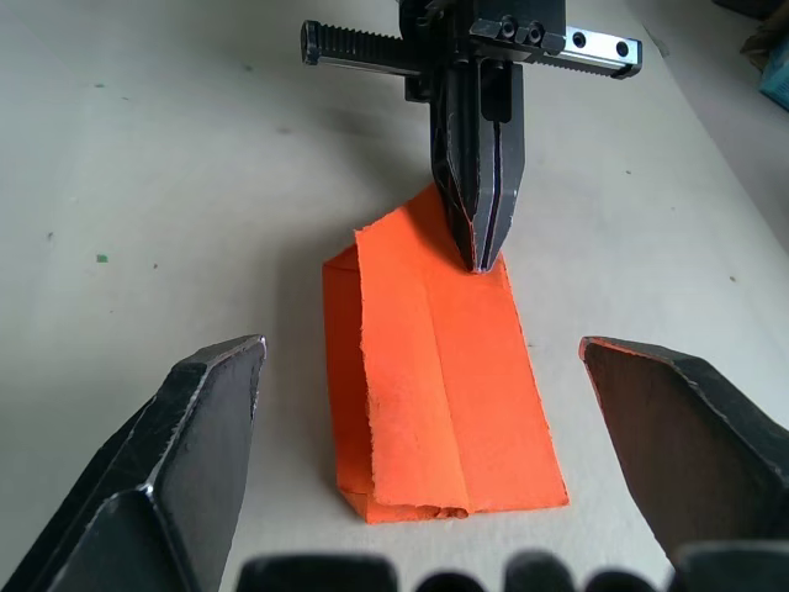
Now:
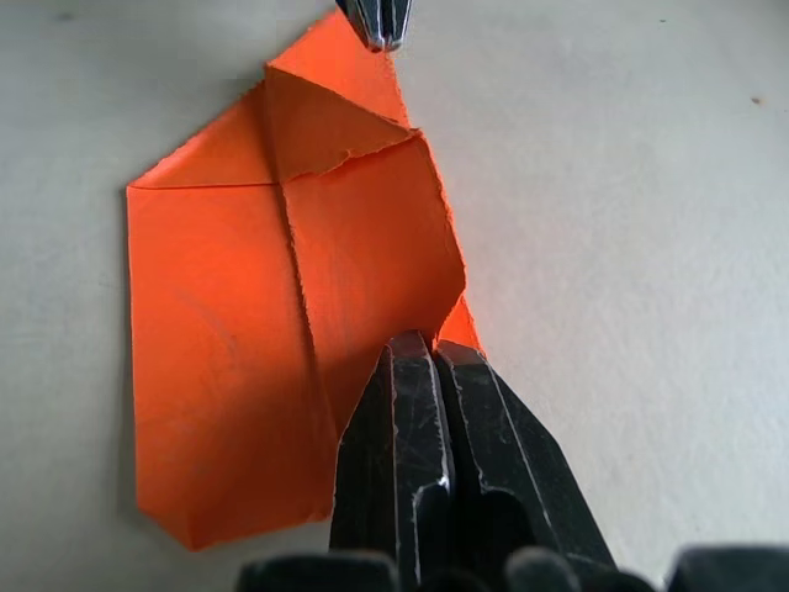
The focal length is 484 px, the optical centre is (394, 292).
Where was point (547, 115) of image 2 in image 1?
[591, 264]
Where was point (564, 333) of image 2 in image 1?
[599, 419]
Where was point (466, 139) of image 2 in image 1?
[538, 272]
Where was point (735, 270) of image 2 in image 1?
hidden
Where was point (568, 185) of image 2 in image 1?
[604, 317]
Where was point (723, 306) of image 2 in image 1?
hidden
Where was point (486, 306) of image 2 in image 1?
[550, 391]
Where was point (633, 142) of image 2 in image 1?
[647, 294]
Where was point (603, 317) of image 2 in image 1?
hidden
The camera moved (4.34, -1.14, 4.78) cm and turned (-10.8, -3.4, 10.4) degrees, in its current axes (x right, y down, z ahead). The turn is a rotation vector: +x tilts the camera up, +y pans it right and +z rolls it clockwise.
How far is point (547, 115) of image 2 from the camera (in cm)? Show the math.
Match in image 1: (591, 264)
Lens distortion: small
With the camera's turn undone = (591, 264) rotated by (10.8, 3.4, -10.4) degrees = (616, 128)
Parallax in x = 616 − 547 = 69 px
Pixels from centre = 616 − 394 = 222 px
Depth = (focal length × move right − pixels from centre × move ahead) / parallax = (484 × 4.34 − 222 × 4.78) / 69 = (2100.56 − 1061.16) / 69 = 1039.4 / 69 = 15.1 cm
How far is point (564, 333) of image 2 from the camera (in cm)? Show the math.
Match in image 1: (599, 419)
Lens distortion: small
With the camera's turn undone = (599, 419) rotated by (10.8, 3.4, -10.4) degrees = (640, 286)
Parallax in x = 640 − 564 = 76 px
Pixels from centre = 640 − 394 = 246 px
Depth = (focal length × move right − pixels from centre × move ahead) / parallax = (484 × 4.34 − 246 × 4.78) / 76 = (2100.56 − 1175.88) / 76 = 924.68 / 76 = 12.2 cm
